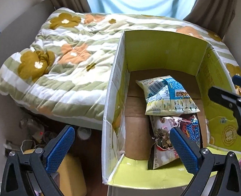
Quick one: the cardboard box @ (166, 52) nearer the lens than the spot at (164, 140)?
no
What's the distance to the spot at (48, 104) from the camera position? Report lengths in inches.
It's roughly 19.9 inches from the lens.
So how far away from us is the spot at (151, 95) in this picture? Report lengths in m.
The camera is 0.233 metres from the spot at (151, 95).
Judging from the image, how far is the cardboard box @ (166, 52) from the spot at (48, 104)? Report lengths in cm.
Best guess: 58.6 centimetres.
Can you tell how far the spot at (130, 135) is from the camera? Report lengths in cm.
That's 25.0 centimetres.
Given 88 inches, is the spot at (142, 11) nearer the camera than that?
yes
